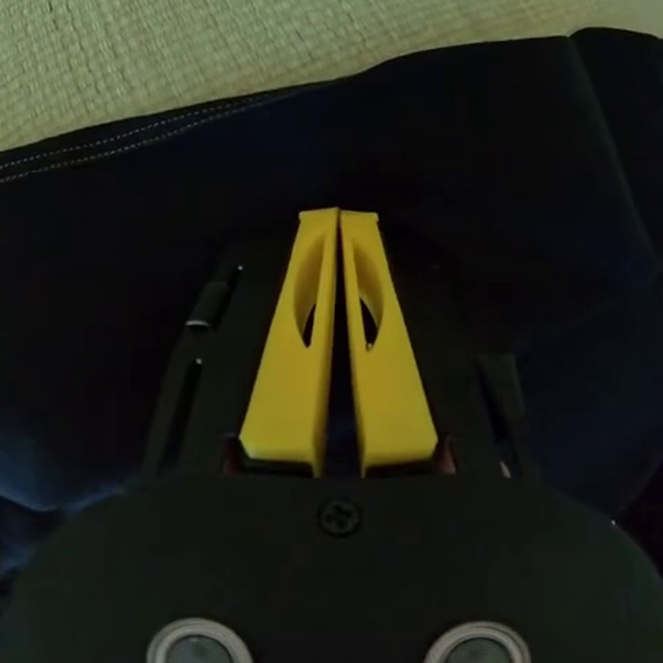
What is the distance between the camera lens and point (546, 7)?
0.22 metres

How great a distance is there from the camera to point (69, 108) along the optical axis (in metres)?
0.17

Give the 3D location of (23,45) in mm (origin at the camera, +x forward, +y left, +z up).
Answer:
(146, 198, 160)

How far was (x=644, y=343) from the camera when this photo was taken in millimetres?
265

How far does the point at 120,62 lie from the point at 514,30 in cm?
29.5

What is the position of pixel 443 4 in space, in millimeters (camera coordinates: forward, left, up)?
(204, -84, 233)

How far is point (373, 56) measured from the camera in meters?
0.20

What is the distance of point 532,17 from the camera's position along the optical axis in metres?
0.22

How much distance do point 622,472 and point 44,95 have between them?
52.7 centimetres

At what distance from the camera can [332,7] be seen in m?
0.19

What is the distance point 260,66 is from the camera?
18.7 cm

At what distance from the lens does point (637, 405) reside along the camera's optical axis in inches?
10.94

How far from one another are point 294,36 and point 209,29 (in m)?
0.05

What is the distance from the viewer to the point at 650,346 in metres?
0.27

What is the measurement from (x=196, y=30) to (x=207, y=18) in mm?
11

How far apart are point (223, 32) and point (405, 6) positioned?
131 millimetres

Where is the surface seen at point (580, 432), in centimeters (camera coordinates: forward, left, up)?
(26.3, -18.9, -8.9)
